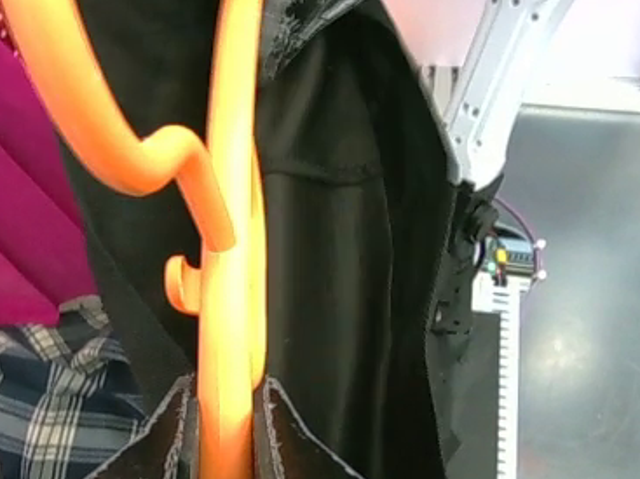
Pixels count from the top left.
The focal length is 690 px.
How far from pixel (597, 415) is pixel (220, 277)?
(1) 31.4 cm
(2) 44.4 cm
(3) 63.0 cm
3
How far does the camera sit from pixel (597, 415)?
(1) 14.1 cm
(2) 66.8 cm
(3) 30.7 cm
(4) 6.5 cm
2
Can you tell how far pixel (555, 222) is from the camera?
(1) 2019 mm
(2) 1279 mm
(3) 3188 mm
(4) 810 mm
4
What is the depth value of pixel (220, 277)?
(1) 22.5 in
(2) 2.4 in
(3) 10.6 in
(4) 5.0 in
4
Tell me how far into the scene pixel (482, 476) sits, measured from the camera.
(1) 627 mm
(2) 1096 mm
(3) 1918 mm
1
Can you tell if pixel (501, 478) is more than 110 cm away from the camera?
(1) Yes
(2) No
2
